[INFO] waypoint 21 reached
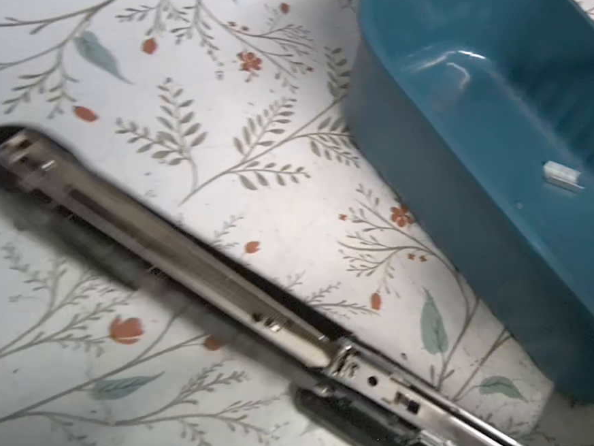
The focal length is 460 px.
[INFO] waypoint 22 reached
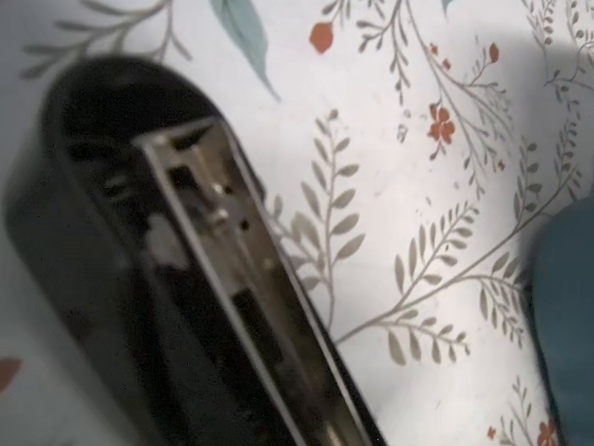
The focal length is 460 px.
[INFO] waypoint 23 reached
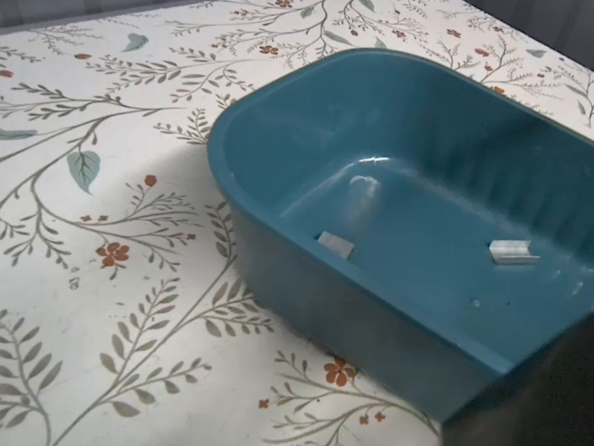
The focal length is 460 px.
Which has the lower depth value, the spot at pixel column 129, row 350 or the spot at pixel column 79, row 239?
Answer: The spot at pixel column 129, row 350.
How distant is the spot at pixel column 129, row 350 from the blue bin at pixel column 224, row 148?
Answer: Approximately 8.3 centimeters.
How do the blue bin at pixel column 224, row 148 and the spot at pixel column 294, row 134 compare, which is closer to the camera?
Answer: The blue bin at pixel column 224, row 148.
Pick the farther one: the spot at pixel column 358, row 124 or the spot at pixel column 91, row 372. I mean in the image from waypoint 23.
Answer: The spot at pixel column 358, row 124.
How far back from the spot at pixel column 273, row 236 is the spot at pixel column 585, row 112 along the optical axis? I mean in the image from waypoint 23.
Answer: Approximately 23.9 centimeters.
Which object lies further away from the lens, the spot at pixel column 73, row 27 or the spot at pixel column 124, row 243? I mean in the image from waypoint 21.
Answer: The spot at pixel column 73, row 27.
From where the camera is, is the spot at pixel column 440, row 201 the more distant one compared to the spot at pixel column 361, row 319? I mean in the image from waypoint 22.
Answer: Yes.
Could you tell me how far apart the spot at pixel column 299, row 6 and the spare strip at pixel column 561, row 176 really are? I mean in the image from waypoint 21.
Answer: Approximately 19.4 centimeters.
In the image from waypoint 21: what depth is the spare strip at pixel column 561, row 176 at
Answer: Approximately 27.5 centimeters.
